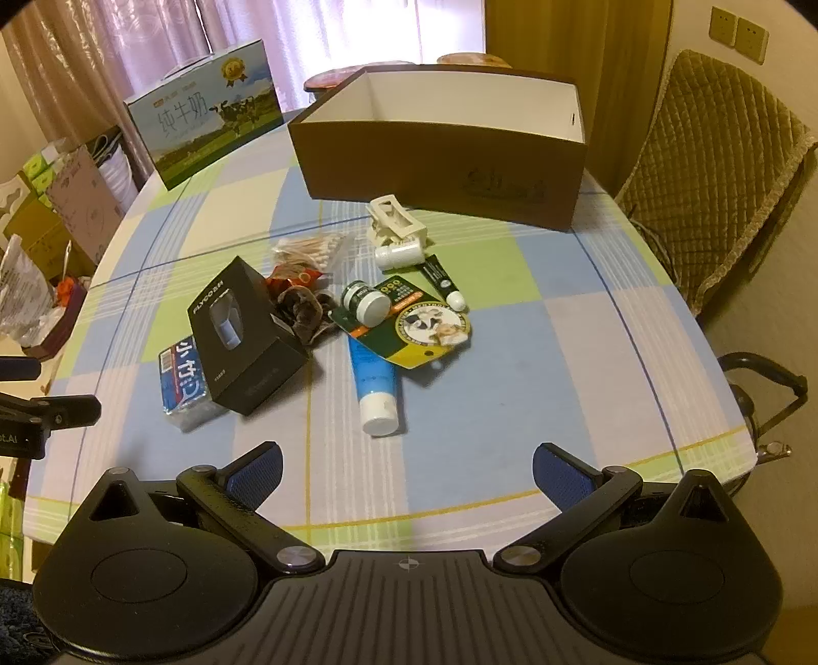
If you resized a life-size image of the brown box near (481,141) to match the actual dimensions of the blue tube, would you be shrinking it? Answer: yes
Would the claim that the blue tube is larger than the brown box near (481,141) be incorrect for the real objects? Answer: yes
